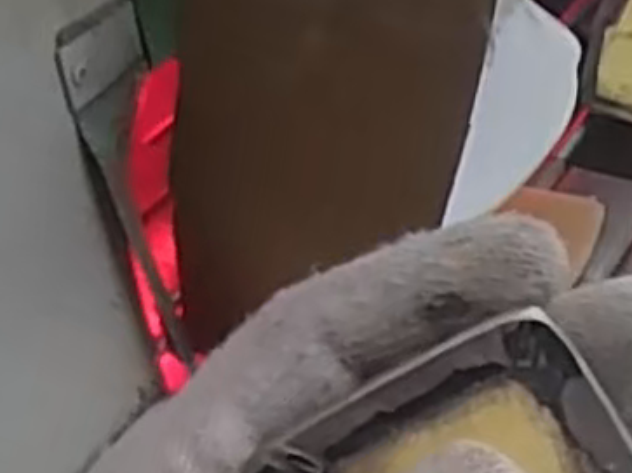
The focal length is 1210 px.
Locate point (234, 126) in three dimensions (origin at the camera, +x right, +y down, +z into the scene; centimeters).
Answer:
(-3.2, -4.4, 48.3)

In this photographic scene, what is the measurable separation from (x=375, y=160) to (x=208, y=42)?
86 millimetres

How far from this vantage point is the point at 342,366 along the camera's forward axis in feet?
0.755

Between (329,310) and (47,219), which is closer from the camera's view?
(329,310)

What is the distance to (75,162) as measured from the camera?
46.5 cm

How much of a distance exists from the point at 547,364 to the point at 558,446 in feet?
0.050

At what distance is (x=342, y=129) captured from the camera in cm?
45.4

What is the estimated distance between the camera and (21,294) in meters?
0.465

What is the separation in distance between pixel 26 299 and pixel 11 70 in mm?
91

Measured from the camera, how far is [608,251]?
69.1 centimetres

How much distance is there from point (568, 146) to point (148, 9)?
36.4cm

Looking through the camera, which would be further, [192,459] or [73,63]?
[73,63]

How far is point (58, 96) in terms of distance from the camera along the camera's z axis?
1.467ft

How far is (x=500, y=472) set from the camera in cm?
20.3

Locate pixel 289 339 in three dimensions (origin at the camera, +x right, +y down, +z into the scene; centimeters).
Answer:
(-0.5, 1.9, 22.9)

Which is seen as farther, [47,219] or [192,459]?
[47,219]

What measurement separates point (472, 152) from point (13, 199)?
168 mm

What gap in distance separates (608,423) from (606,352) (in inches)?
0.80

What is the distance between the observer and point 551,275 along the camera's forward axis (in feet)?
0.749

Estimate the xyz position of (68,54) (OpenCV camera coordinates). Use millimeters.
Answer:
(-89, -66, 445)

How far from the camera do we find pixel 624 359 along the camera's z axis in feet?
0.776
